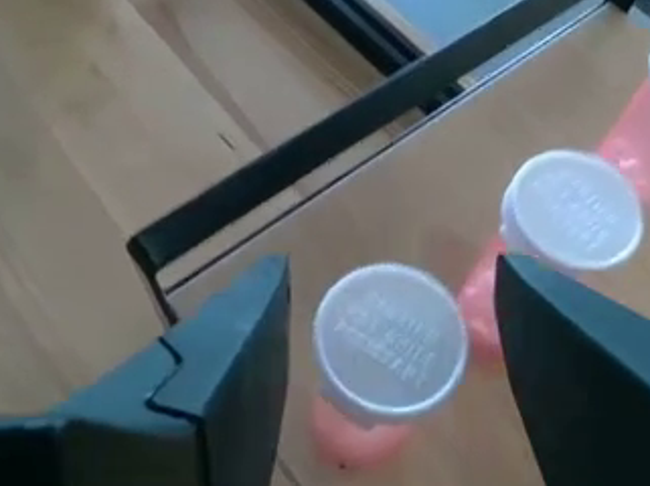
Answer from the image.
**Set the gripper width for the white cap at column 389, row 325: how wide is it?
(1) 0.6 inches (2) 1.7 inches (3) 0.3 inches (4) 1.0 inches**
(4)

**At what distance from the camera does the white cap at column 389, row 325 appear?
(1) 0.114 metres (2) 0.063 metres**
(1)

